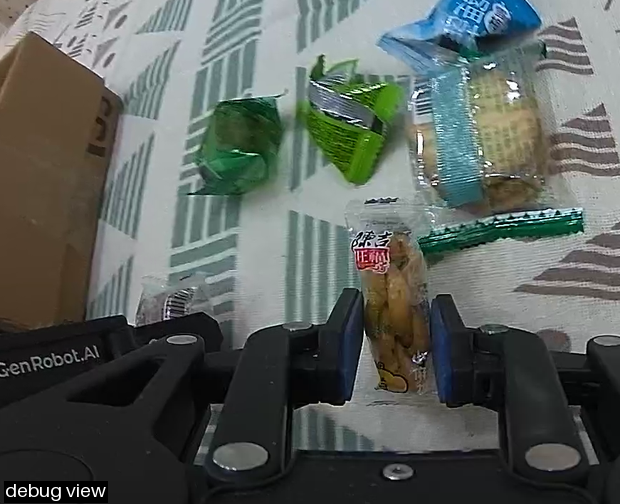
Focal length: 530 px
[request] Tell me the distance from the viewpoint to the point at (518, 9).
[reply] Roughly 18.6 cm.
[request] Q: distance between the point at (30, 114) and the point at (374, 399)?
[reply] It's about 26.9 cm.
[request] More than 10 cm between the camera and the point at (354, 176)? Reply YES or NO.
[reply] YES.
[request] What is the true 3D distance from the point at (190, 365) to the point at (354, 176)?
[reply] Around 14.5 cm.
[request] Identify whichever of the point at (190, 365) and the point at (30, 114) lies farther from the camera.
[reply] The point at (30, 114), by depth.
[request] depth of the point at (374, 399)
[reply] Approximately 19.0 cm.
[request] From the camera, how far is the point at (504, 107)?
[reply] It's about 16.8 cm away.
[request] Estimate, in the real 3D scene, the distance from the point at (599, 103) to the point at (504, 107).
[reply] It's about 4.0 cm.
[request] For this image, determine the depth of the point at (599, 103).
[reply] 16.9 cm, roughly.
